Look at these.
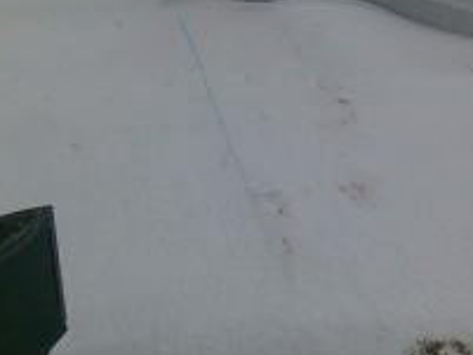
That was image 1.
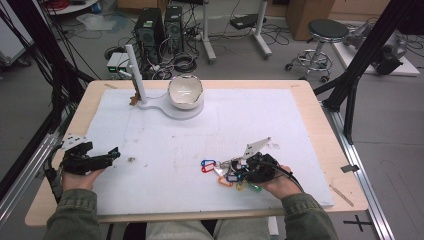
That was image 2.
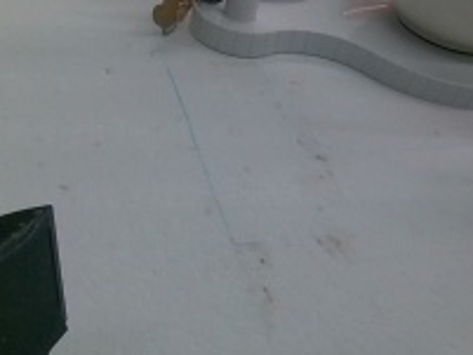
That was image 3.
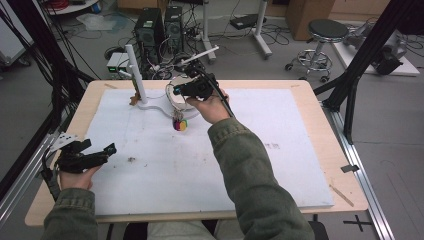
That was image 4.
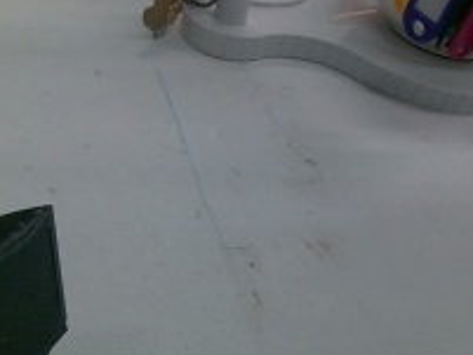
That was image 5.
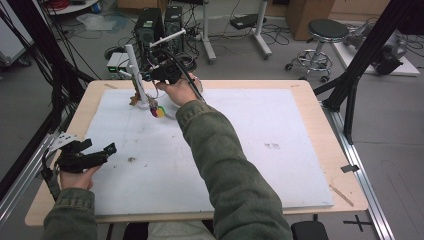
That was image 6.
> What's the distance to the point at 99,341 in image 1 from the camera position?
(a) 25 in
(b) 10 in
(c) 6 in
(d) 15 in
c
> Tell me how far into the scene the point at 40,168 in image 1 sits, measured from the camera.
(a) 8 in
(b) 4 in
a
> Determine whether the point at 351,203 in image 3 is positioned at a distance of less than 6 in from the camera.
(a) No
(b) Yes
a
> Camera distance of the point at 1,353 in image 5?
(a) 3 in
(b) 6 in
a
